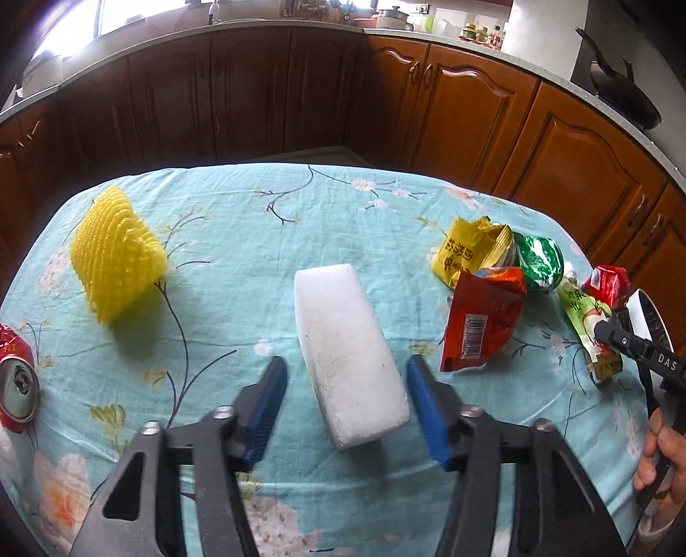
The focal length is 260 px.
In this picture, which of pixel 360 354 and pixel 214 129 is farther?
pixel 214 129

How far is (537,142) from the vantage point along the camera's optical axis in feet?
1.754

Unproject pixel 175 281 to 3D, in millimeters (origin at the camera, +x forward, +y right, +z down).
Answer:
(171, -128, -10)

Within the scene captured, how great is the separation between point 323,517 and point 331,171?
320 millimetres

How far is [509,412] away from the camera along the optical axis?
0.470 ft

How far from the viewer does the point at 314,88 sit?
98.7cm

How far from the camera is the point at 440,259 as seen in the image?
201mm

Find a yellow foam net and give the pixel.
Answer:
(115, 253)

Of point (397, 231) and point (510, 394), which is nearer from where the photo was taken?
point (510, 394)

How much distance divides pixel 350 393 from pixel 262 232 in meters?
0.165

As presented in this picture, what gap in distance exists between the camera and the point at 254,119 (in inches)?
38.69

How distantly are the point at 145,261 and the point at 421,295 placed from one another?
19.4 centimetres

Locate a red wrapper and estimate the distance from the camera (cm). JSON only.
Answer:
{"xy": [483, 316], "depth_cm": 15.2}

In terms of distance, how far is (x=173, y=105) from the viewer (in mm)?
713

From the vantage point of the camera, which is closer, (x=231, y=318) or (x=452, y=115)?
(x=231, y=318)

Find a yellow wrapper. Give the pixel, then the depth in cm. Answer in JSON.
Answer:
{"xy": [467, 249], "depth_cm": 18.5}

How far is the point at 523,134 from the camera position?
0.558m

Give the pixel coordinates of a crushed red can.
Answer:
[15, 381]

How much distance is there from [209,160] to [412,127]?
0.916 m

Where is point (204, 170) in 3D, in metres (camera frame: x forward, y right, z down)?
(0.271, -0.175, -0.153)

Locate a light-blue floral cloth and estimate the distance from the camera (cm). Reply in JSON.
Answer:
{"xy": [240, 214], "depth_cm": 22.5}

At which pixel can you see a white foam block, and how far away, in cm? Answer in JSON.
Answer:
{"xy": [347, 343], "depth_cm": 10.7}

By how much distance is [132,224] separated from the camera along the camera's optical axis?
0.130 m
